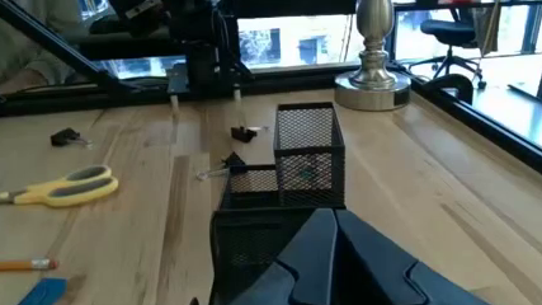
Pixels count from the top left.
> Compute the depth of the surface at (x=413, y=142) in camera coordinates. (in m) Reply in plain English.
0.531 m.
> In terms of distance to the camera, which is greater: the surface at (x=210, y=36) or the surface at (x=203, y=146)? Reply in plain English.
The surface at (x=210, y=36) is farther.
> depth from camera for the surface at (x=171, y=263)
(in m) Reply in plain English.
About 0.346 m.
